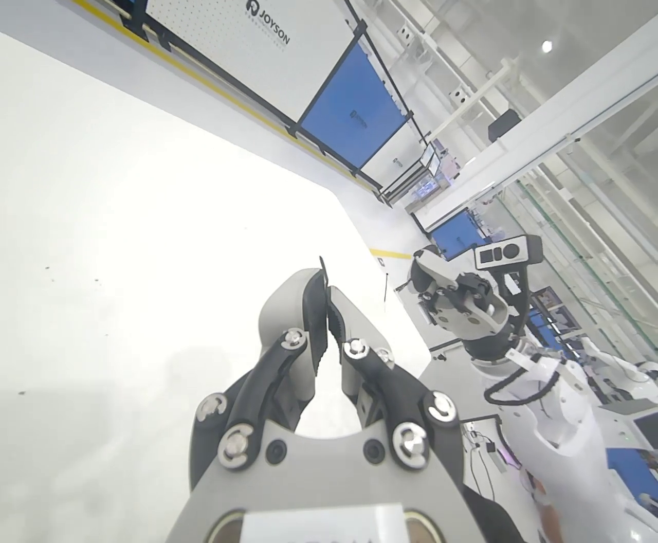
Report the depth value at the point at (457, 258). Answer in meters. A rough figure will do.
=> 1.02 meters
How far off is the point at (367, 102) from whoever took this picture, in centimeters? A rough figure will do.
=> 232 centimeters
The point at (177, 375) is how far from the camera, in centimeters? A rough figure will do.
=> 20 centimeters
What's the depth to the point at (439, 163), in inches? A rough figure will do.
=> 126 inches
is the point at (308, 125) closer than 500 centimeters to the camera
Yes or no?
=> yes
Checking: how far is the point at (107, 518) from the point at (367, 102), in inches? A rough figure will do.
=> 119 inches
